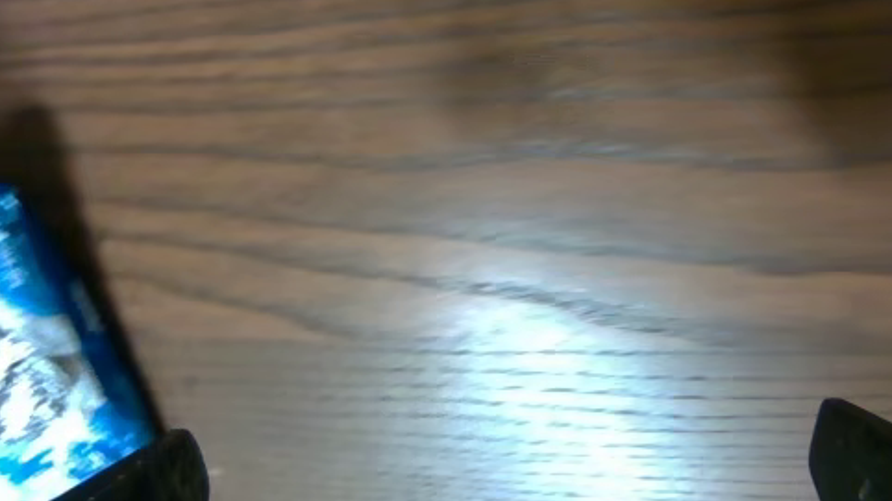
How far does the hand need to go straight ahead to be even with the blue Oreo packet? Moving straight along its axis, the tool tip reaches the level of the blue Oreo packet after 7.4 cm.
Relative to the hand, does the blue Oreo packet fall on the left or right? In this image, the blue Oreo packet sits on the gripper's left.
